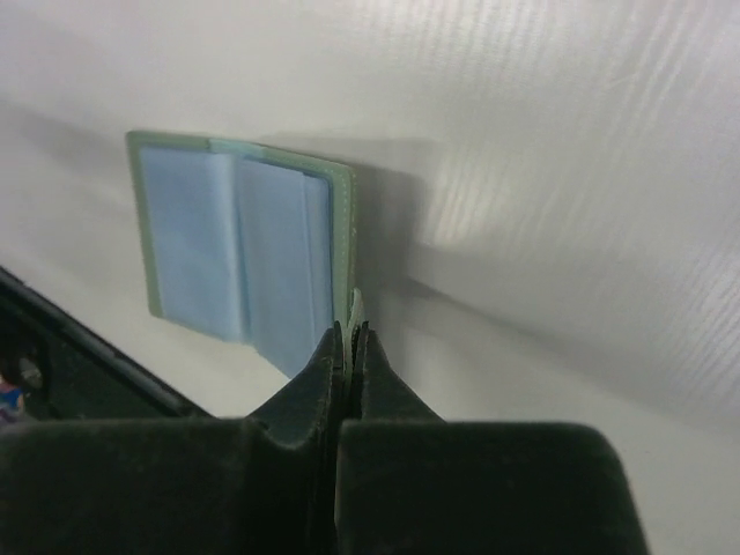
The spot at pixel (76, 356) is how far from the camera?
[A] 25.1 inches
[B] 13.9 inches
[B]
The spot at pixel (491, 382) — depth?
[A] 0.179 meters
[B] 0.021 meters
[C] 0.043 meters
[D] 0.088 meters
[A]
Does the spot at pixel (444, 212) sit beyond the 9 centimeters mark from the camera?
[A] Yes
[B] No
[A]
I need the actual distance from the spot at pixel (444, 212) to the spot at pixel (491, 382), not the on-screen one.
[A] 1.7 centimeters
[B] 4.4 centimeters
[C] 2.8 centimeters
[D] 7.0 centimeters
[D]
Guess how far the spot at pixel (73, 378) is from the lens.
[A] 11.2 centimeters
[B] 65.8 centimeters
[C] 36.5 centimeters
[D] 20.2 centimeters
[C]
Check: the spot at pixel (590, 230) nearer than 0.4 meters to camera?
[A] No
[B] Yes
[B]
